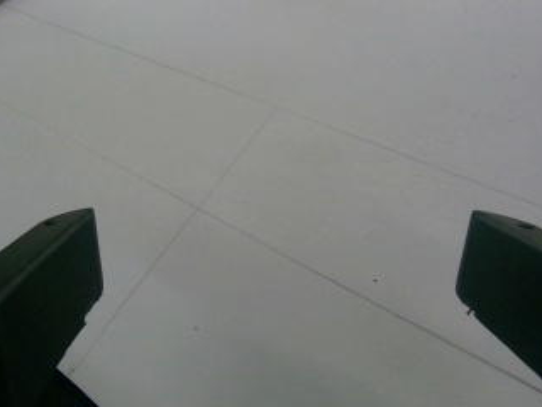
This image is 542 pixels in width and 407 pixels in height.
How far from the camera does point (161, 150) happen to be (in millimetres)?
245

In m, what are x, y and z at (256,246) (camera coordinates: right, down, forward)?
(-0.008, 0.024, 0.206)

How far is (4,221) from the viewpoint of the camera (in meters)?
0.221

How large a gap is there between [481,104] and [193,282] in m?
0.216

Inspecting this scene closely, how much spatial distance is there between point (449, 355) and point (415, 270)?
41 millimetres

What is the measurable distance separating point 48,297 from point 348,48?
0.913 feet

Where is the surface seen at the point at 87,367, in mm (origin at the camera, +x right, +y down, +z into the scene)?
(-92, 82, 177)

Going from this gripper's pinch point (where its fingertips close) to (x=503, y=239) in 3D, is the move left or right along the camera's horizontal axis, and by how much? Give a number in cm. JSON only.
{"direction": "right", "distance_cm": 5.0}

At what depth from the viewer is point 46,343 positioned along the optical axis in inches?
2.58

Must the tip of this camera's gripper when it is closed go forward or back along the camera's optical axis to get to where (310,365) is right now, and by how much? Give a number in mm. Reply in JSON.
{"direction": "forward", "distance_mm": 62}

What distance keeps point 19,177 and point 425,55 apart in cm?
30.2

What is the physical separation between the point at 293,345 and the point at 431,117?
0.169m

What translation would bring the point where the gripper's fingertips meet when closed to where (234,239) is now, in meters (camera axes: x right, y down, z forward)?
(-0.021, 0.014, 0.096)

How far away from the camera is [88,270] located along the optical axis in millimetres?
82

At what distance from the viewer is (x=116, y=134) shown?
0.253 m

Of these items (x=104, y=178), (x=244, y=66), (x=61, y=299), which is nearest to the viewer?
(x=61, y=299)

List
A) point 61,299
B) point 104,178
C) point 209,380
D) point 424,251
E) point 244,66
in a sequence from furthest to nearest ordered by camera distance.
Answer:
1. point 244,66
2. point 104,178
3. point 424,251
4. point 209,380
5. point 61,299

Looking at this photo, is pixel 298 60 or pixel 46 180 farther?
pixel 298 60

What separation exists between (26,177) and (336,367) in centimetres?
22.8

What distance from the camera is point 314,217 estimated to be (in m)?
0.214

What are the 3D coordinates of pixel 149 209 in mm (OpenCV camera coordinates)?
(-75, 4, 222)

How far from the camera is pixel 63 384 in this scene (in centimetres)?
17.3

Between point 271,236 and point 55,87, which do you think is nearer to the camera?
point 271,236

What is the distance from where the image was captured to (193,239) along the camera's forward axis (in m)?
0.210

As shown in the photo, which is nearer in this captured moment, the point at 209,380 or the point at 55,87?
the point at 209,380

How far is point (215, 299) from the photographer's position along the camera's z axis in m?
0.192

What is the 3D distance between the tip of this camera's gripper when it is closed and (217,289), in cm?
9.6
